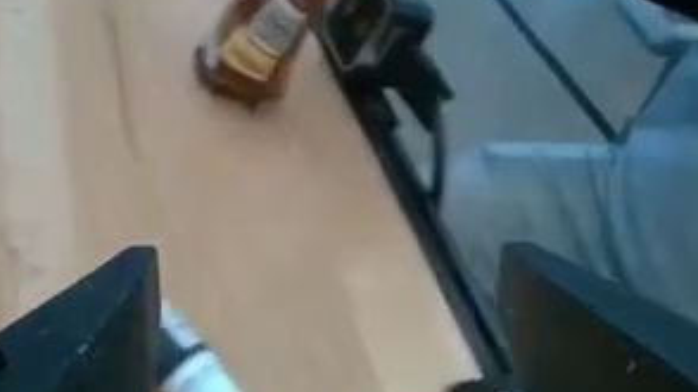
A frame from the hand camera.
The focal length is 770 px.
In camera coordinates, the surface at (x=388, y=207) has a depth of 33.8 cm.
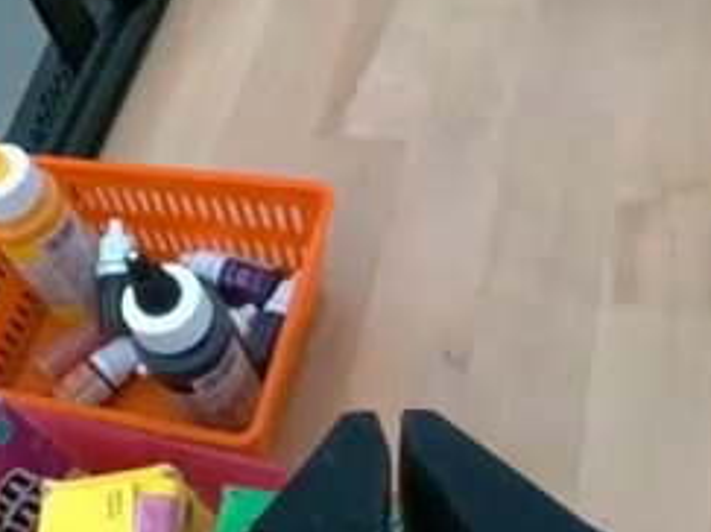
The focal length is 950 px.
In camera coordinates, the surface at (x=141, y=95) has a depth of 49.4 cm.
